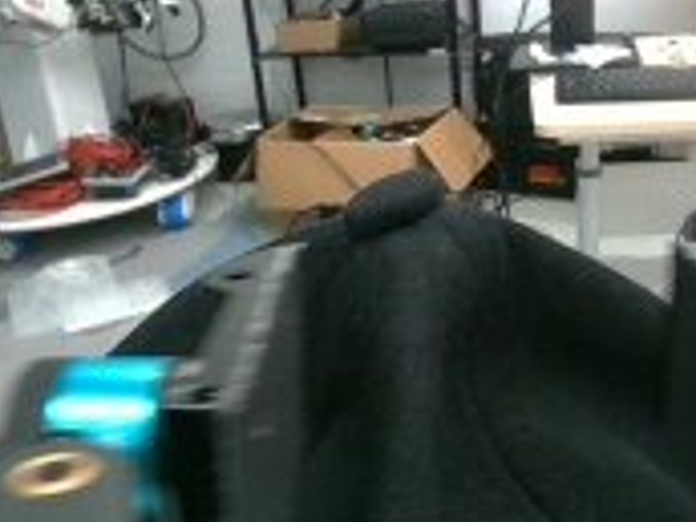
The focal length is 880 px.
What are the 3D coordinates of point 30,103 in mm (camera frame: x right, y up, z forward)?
(-966, 480, 2746)

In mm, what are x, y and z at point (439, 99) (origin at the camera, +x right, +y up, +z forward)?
(308, 539, 2938)

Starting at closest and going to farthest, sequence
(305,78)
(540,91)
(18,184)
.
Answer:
1. (540,91)
2. (18,184)
3. (305,78)

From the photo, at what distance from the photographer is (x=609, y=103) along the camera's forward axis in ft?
4.156

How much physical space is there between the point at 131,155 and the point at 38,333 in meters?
0.731

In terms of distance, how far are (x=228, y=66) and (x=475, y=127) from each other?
1054mm

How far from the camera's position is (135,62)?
10.824ft

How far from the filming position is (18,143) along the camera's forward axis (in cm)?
280.2

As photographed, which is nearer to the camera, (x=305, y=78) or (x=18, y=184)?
(x=18, y=184)

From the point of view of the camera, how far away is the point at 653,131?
120.3cm

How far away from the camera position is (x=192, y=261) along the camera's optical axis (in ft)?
8.134

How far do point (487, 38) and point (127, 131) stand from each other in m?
1.254

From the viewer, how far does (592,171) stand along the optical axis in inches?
62.38

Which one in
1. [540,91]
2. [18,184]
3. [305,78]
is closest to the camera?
[540,91]

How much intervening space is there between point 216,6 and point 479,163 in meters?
1.197

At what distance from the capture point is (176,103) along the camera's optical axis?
3051 millimetres

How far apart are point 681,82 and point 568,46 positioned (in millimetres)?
328

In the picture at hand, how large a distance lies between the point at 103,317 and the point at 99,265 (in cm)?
34.7

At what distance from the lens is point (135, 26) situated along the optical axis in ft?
9.113

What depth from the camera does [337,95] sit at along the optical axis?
10.234 ft

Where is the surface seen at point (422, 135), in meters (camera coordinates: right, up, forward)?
(0.202, 0.332, 2.343)

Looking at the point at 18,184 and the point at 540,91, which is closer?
the point at 540,91
